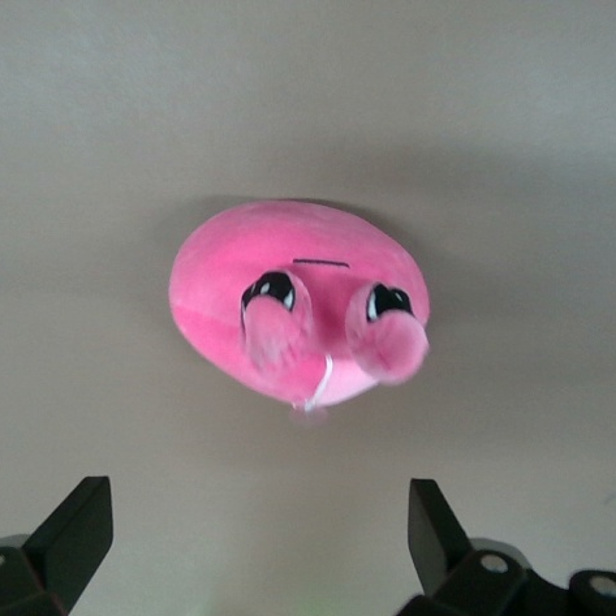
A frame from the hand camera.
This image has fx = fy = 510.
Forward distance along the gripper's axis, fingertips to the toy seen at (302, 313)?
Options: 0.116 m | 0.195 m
0.116 m
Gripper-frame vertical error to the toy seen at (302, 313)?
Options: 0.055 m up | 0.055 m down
0.055 m up
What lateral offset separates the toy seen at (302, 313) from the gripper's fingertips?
0.016 m right
